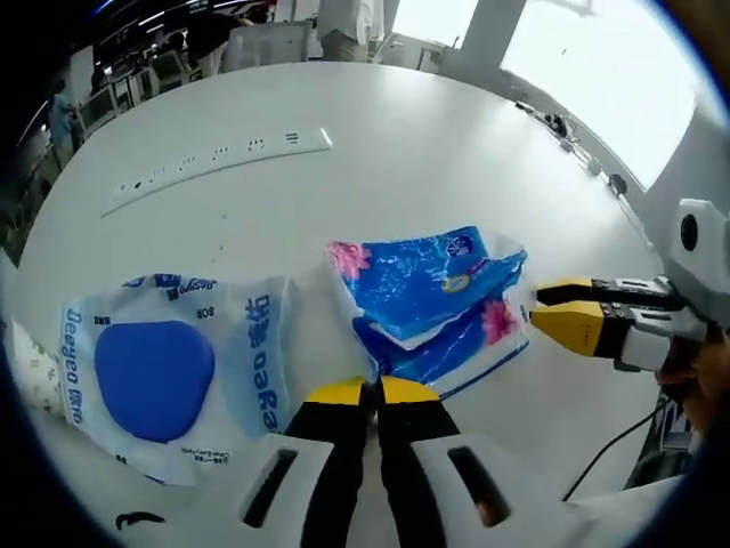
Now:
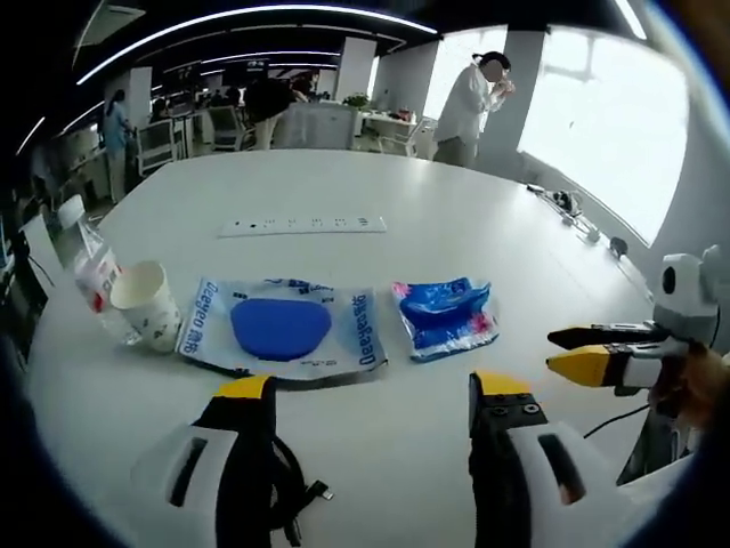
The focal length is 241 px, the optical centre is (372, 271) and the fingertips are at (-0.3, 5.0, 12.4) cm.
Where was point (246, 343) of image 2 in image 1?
[114, 410]
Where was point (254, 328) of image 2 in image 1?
[118, 383]
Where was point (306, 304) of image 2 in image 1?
[174, 327]
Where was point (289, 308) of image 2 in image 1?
[150, 340]
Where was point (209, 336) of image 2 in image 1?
[87, 396]
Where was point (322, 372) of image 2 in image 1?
[212, 473]
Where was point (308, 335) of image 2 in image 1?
[183, 391]
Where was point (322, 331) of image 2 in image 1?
[202, 383]
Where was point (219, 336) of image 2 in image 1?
[94, 395]
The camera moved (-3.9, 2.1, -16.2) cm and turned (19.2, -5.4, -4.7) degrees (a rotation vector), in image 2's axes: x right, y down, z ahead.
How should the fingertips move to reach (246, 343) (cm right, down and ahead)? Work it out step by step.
Match in image 1: (114, 410)
Lens distortion: too large to triangulate
Depth: about 20.6 cm
Right of the camera: about -12.3 cm
Down from the camera: about 7.0 cm
From the fingertips = (right, down, depth) - fingertips = (-12.3, 7.0, 20.6) - (-0.3, 5.0, 12.4) = (-12.0, 2.0, 8.2) cm
Would closing now pinch that exact spot? no
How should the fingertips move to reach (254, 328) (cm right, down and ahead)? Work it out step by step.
Match in image 1: (118, 383)
Lens distortion: too large to triangulate
Depth: about 22.1 cm
Right of the camera: about -12.0 cm
Down from the camera: about 5.8 cm
From the fingertips = (right, down, depth) - fingertips = (-12.0, 5.8, 22.1) - (-0.3, 5.0, 12.4) = (-11.7, 0.8, 9.7) cm
Would closing now pinch that exact spot? no
